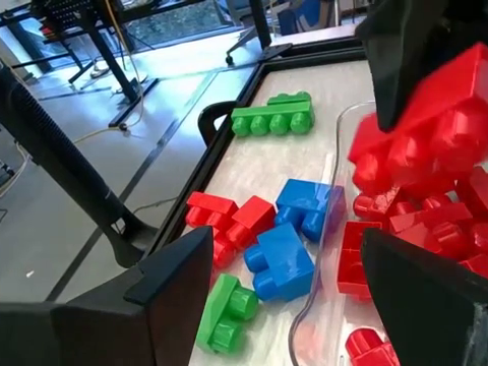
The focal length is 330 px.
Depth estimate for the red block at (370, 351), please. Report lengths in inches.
9.1 inches
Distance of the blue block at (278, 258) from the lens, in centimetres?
30.8 centimetres
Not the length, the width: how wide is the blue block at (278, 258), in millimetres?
54 millimetres
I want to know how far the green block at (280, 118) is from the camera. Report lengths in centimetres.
48.0 centimetres
